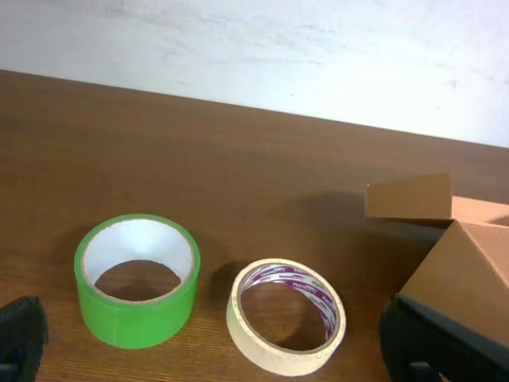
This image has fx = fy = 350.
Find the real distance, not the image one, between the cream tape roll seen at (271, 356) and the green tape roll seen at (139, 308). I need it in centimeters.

9.6 centimeters

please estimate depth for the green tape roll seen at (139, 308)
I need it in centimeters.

21.6 centimeters

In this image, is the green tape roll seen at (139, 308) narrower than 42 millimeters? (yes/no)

no

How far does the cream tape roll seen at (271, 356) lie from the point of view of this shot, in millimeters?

234 millimeters

